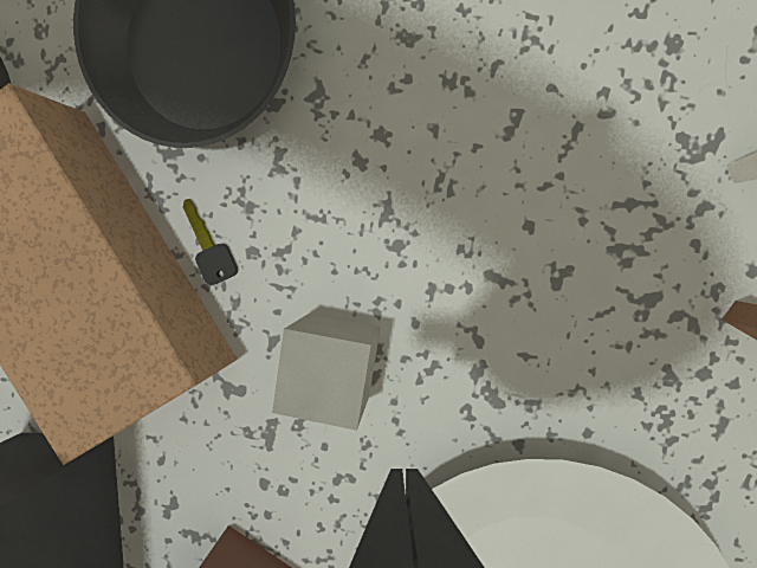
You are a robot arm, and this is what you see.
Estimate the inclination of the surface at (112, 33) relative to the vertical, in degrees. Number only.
33
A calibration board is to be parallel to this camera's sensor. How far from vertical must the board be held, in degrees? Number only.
81
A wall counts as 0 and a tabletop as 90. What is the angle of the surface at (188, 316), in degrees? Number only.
0
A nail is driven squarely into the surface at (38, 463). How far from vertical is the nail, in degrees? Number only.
90
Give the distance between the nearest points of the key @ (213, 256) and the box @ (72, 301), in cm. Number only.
1
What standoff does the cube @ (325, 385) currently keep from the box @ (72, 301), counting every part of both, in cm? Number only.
4
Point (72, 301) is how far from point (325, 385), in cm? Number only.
13
